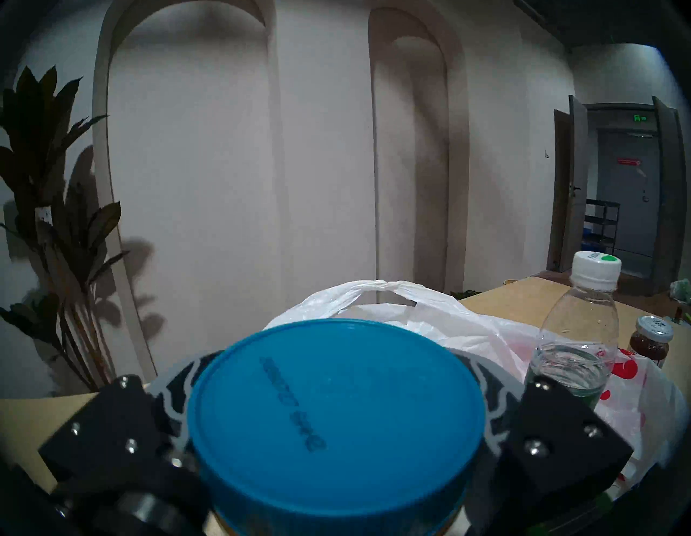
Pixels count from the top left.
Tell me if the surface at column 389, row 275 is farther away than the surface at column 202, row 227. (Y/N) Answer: Y
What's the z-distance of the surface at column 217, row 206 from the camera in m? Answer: 1.28 m
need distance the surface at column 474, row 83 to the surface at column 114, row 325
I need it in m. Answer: 2.54 m
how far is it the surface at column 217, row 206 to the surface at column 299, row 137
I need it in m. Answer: 0.53 m
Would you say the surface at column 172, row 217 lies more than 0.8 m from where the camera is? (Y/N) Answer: Y
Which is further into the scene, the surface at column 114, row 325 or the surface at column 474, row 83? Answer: the surface at column 474, row 83
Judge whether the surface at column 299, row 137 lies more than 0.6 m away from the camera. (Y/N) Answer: Y
